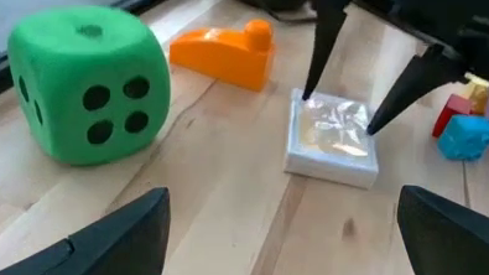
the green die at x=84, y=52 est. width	9.8 cm
